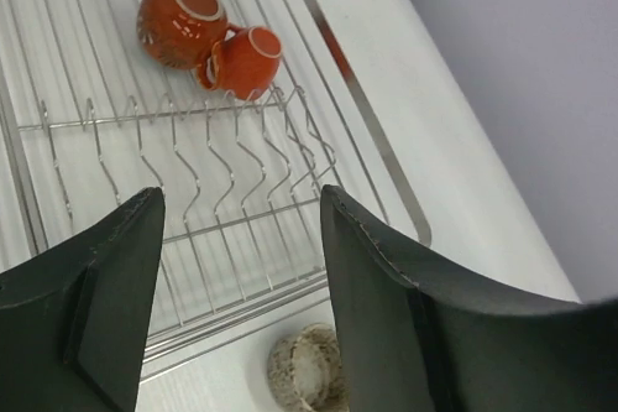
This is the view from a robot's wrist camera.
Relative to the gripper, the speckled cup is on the right.
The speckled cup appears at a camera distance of 16.1 inches.
